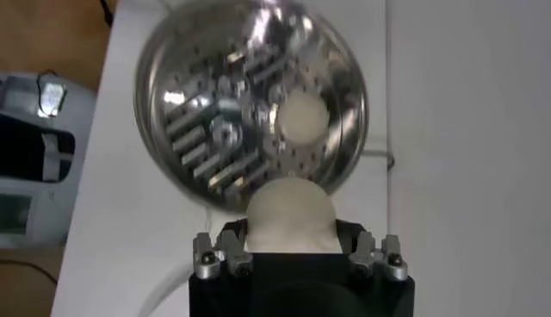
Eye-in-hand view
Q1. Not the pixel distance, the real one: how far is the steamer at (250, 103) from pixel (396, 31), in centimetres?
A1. Just about 46.1 centimetres.

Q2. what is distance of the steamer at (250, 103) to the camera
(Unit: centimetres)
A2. Depth: 41.5 centimetres.

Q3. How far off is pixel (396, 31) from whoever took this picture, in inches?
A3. Roughly 26.2 inches.

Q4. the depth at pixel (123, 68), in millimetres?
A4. Maybe 527 millimetres.

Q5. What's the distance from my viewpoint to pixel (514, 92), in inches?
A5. About 14.0 inches.

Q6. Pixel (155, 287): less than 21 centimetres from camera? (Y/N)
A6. N.

